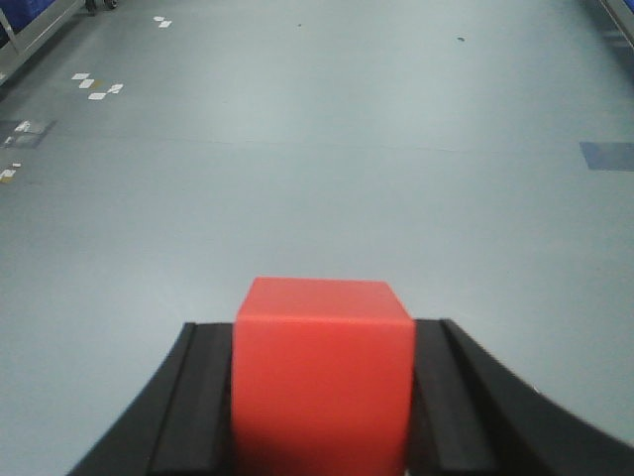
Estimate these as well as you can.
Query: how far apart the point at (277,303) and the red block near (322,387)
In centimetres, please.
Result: They're about 1.7 cm apart.
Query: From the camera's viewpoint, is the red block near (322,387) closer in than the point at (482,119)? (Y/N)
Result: Y.
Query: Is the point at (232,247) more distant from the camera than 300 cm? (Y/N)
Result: N.
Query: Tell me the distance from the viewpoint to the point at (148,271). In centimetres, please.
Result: That's 135.2 cm.
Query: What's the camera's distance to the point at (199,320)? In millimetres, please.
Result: About 1229 mm.
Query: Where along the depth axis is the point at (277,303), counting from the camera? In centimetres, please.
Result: Estimated at 9.4 cm.
